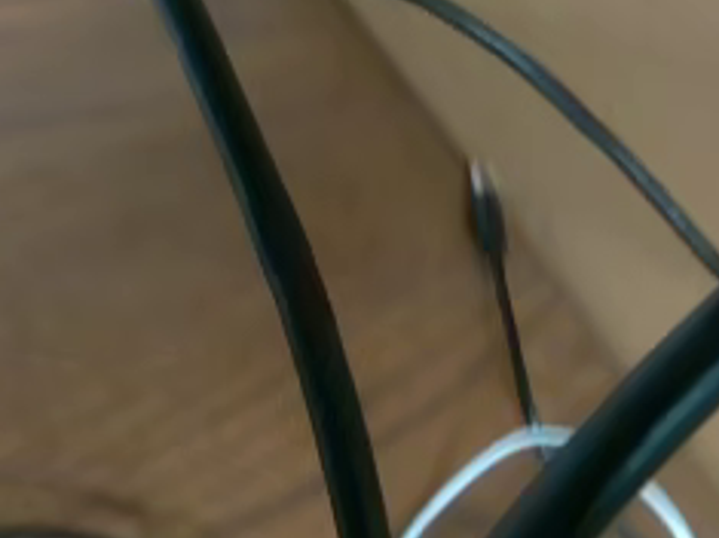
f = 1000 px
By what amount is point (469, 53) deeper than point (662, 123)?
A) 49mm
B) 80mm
B
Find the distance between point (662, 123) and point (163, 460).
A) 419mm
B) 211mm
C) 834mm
B
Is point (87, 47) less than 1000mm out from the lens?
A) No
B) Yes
B
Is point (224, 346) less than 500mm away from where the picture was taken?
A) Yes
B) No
A
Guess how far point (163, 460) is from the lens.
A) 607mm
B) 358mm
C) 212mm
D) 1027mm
B
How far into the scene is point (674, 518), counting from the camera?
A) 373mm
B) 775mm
A
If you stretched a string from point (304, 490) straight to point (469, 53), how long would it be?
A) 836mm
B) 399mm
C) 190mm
C
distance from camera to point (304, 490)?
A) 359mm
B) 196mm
A
